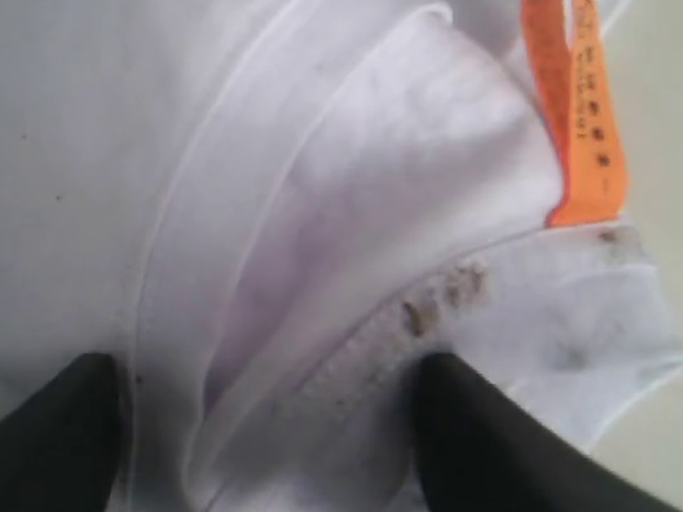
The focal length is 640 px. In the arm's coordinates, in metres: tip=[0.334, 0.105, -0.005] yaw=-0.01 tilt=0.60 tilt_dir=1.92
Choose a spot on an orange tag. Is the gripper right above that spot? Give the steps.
Orange tag: at (567, 93)
Where the gripper would land: (264, 394)
Offset right in the picture ≈ 0.055 m
Offset up in the picture ≈ 0.053 m
Picture right, in the arm's axes = (cos(yaw), sin(yaw)) = (cos(-0.01), sin(-0.01)) = (1.000, -0.010)
Picture up, in the arm's axes = (-sin(yaw), cos(yaw)) = (0.010, 1.000)
Move = offset right × picture right + offset up × picture up = 0.055 × (1.000, -0.010) + 0.053 × (0.010, 1.000) = (0.056, 0.052) m
Goal = tip + move = (0.334, 0.105) + (0.056, 0.052) = (0.390, 0.157) m
Distance to move = √(0.056² + 0.052²) = 0.076 m
Lined up (within 0.02 m)? 0.076 ≥ 0.02, so no
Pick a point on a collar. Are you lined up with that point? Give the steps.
Collar: at (308, 327)
Where the gripper would land: (264, 394)
Offset right in the picture ≈ 0.010 m
Offset up in the picture ≈ 0.011 m
Picture right, in the arm's axes = (cos(yaw), sin(yaw)) = (cos(-0.01), sin(-0.01)) = (1.000, -0.010)
Picture up, in the arm's axes = (-sin(yaw), cos(yaw)) = (0.010, 1.000)
Move = offset right × picture right + offset up × picture up = 0.010 × (1.000, -0.010) + 0.011 × (0.010, 1.000) = (0.010, 0.011) m
Goal = tip + move = (0.334, 0.105) + (0.010, 0.011) = (0.344, 0.116) m
Distance to move = √(0.010² + 0.011²) = 0.015 m
Lined up (within 0.02 m)? 0.015 < 0.02, so yes
